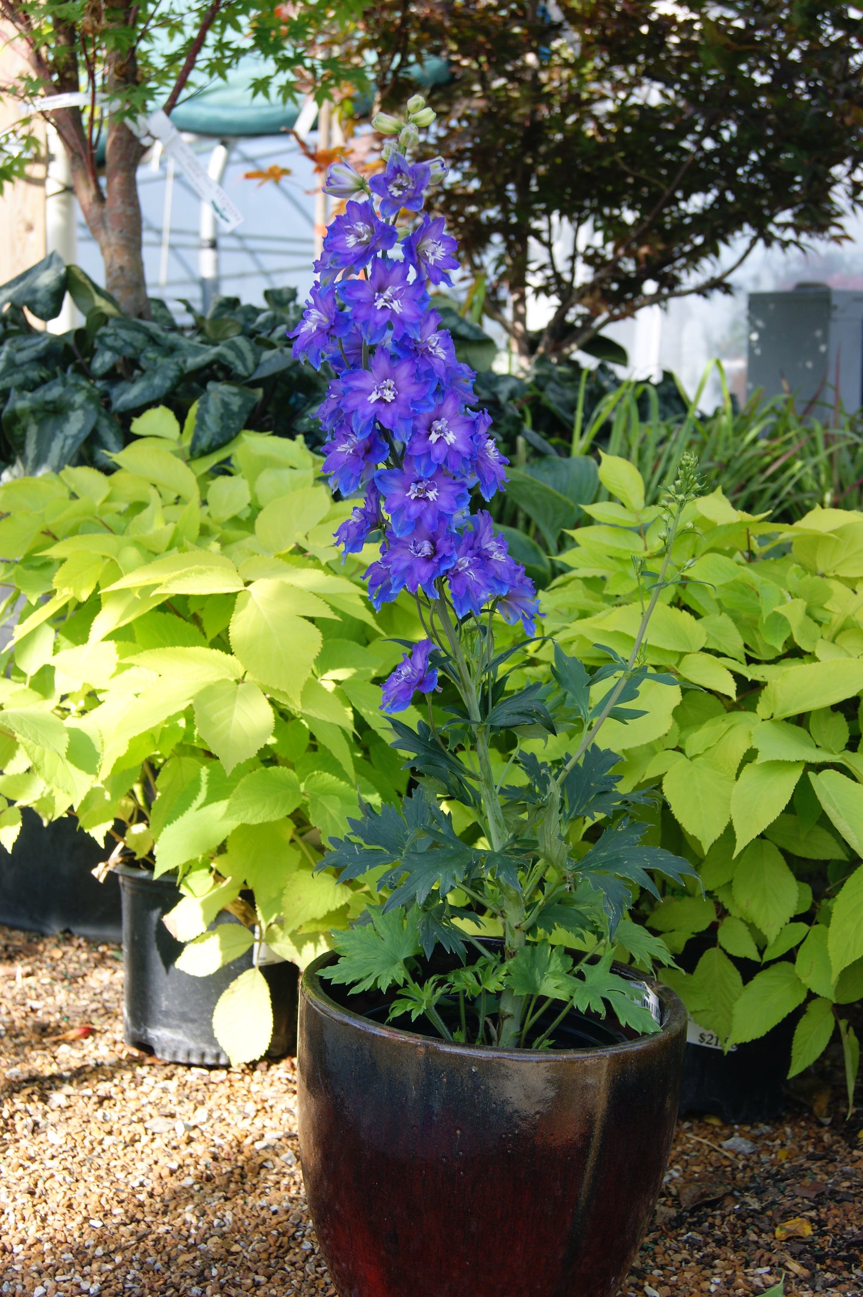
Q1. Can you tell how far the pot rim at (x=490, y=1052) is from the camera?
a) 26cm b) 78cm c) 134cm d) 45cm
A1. c) 134cm

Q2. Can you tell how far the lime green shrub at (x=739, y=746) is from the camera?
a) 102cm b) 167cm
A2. b) 167cm

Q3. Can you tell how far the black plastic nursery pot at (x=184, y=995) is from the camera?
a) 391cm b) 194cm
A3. b) 194cm

